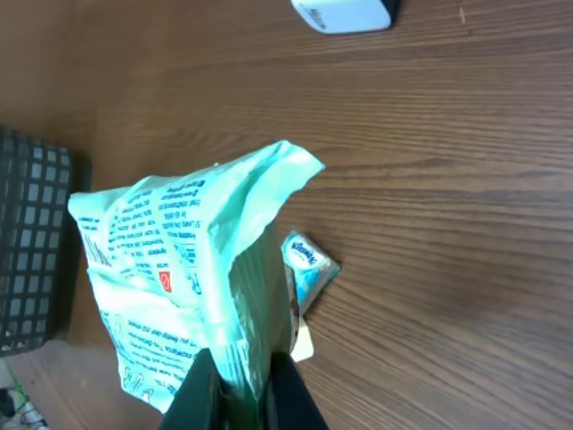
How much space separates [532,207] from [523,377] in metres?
0.115

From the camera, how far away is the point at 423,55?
371 mm

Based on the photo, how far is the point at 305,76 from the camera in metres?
0.451

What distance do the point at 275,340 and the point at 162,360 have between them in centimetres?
6.2

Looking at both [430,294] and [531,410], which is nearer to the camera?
[531,410]

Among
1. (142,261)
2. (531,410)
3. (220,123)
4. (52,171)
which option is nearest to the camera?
(142,261)

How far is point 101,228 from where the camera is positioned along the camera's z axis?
0.153 metres

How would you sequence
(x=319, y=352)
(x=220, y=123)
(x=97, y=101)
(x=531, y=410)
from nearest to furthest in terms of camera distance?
(x=531, y=410)
(x=319, y=352)
(x=220, y=123)
(x=97, y=101)

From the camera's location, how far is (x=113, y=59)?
2.425 ft

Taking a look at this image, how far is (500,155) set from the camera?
32.4cm

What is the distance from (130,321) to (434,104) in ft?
0.989

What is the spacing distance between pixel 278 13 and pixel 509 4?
0.802ft

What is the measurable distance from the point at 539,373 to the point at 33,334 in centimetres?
70.2

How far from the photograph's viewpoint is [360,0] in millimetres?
359

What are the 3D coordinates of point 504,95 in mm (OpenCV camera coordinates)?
(160, -88, 327)

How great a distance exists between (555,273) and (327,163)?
20.6 cm

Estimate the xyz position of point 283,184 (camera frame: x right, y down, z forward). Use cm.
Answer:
(-0.1, -0.6, 9.2)

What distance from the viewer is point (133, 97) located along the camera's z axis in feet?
2.221

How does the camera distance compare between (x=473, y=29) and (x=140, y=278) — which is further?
(x=473, y=29)

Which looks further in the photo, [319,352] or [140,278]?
[319,352]

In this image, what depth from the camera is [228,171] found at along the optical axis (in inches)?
3.61

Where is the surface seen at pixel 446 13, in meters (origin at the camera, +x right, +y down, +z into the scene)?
(0.131, -0.165, 0.363)

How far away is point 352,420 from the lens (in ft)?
1.217
